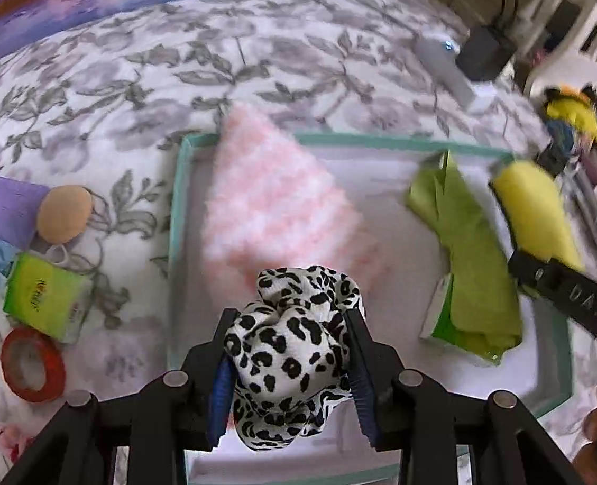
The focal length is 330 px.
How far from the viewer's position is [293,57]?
0.304 m

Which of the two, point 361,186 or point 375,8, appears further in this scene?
point 375,8

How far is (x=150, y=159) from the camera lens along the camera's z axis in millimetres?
239

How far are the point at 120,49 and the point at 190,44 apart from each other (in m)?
0.089

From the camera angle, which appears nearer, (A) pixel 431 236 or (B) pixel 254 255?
(B) pixel 254 255

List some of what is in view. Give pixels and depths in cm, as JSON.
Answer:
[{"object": "pink cloth", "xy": [273, 210], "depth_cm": 18.5}, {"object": "green cloth", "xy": [469, 263], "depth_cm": 21.2}, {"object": "tray", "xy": [178, 241], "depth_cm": 19.7}]

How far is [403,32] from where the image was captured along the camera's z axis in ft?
1.171

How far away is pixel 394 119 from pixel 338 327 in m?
0.244

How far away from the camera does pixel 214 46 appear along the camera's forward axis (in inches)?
11.76

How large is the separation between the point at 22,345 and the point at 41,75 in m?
0.322

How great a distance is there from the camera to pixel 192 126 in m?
0.255

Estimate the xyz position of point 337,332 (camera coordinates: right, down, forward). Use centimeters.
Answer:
(1.4, 3.1, 10.8)

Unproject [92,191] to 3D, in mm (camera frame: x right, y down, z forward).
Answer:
(-165, -40, 222)

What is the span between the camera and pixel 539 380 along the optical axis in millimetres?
203

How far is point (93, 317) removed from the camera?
0.188m

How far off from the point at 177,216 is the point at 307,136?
0.110 meters

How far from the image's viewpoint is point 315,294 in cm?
11.8

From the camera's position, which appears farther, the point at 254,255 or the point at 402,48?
the point at 402,48
